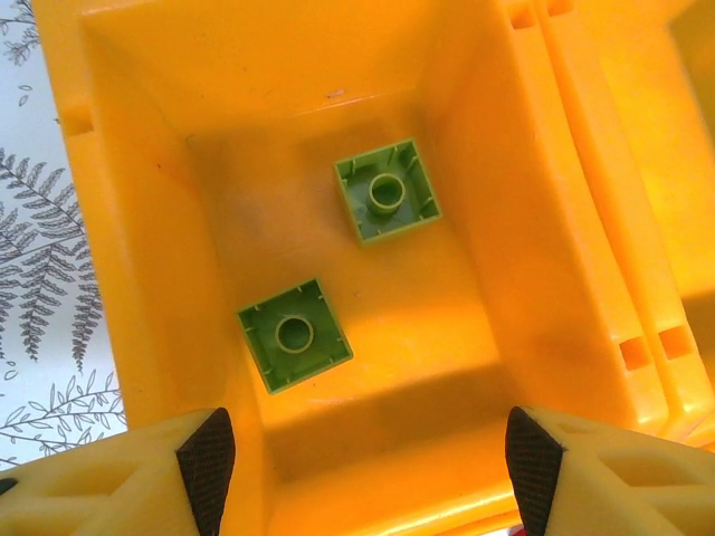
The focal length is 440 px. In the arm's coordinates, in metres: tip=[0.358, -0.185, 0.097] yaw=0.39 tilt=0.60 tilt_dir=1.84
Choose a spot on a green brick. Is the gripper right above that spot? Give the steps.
Green brick: pixel (296, 340)
Where the gripper would land: (353, 383)
Offset right in the image ≈ -0.021 m
Offset up in the image ≈ 0.017 m
Image right, in the arm's axes = (cos(yaw), sin(yaw)) = (cos(0.39), sin(0.39)) = (0.925, 0.380)
Image up, in the arm's axes = (-sin(yaw), cos(yaw)) = (-0.380, 0.925)
Move = offset right × image right + offset up × image up = -0.021 × (0.925, 0.380) + 0.017 × (-0.380, 0.925) = (-0.026, 0.008) m
Goal = tip + move = (0.358, -0.185) + (-0.026, 0.008) = (0.332, -0.177) m
Distance to move = √((-0.026)² + 0.008²) = 0.027 m
Lined up (within 0.02 m)? 0.027 ≥ 0.02, so no
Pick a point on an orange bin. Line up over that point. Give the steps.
Orange bin: pixel (209, 117)
Where the gripper would land: (353, 383)
Offset right in the image ≈ -0.055 m
Offset up in the image ≈ 0.101 m
Image right, in the arm's axes = (cos(yaw), sin(yaw)) = (cos(0.39), sin(0.39)) = (0.925, 0.380)
Image up, in the arm's axes = (-sin(yaw), cos(yaw)) = (-0.380, 0.925)
Move = offset right × image right + offset up × image up = -0.055 × (0.925, 0.380) + 0.101 × (-0.380, 0.925) = (-0.089, 0.073) m
Goal = tip + move = (0.358, -0.185) + (-0.089, 0.073) = (0.269, -0.112) m
Distance to move = √((-0.089)² + 0.073²) = 0.115 m
Already lined up (within 0.02 m)? 0.115 ≥ 0.02, so no
